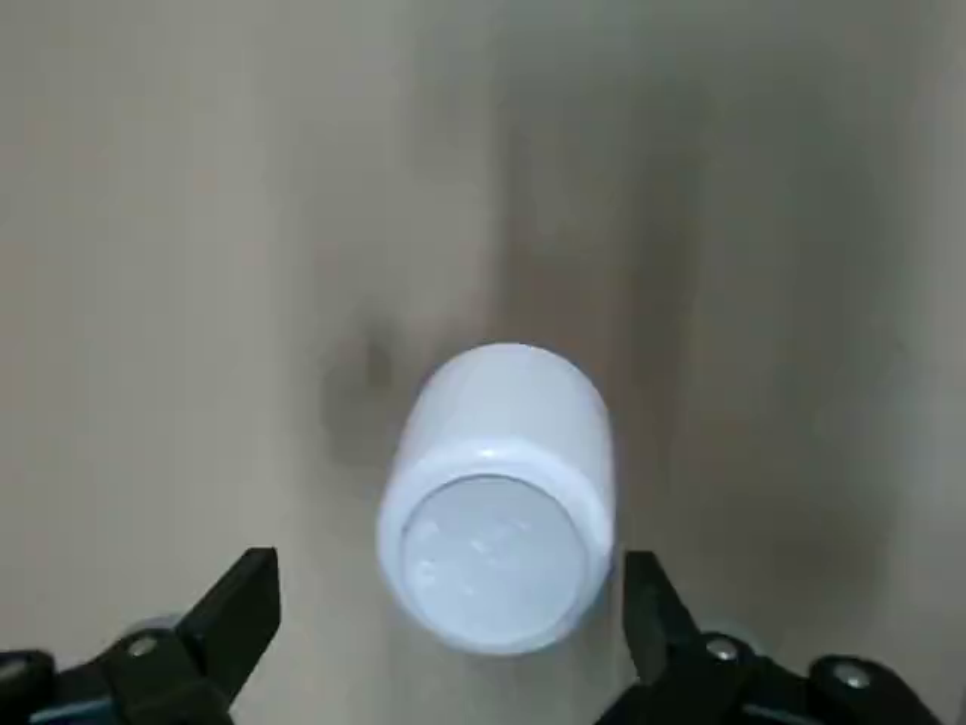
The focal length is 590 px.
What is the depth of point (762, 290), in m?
0.20
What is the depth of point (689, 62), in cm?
18.6
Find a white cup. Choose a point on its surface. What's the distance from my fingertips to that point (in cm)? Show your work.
Where the fingertips would meet: pixel (454, 561), depth ≈ 15.6 cm
White cup: pixel (498, 509), depth ≈ 13.1 cm
Forward = object depth − fingertip depth = 13.1 − 15.6 = -2.5 cm
Right of the fingertips ≈ 1.1 cm
Down from the fingertips ≈ -2.0 cm
Total distance = √(forward² + right² + down²) = √((-2.5)² + 1.1² + (-2.0)²) = 3.4 cm
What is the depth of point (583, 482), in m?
0.13
